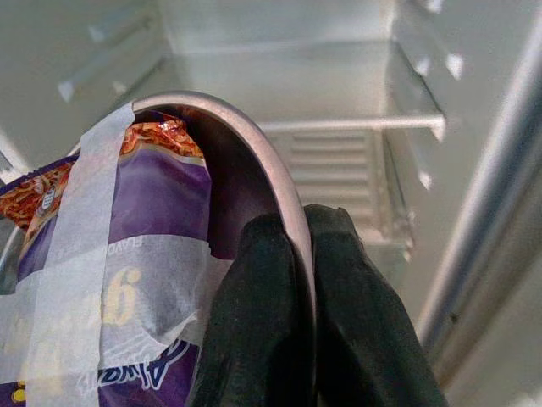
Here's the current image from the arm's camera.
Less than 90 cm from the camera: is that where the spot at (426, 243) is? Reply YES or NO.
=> YES.
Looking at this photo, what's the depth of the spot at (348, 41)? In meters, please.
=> About 0.482 m.
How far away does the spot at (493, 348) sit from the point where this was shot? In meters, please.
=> The camera is 0.275 m from the spot at (493, 348).
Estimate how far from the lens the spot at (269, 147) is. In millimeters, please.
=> The spot at (269, 147) sits about 97 mm away.
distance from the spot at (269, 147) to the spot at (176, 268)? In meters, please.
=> Best guess: 0.042 m.
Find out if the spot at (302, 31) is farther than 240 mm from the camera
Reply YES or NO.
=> YES.
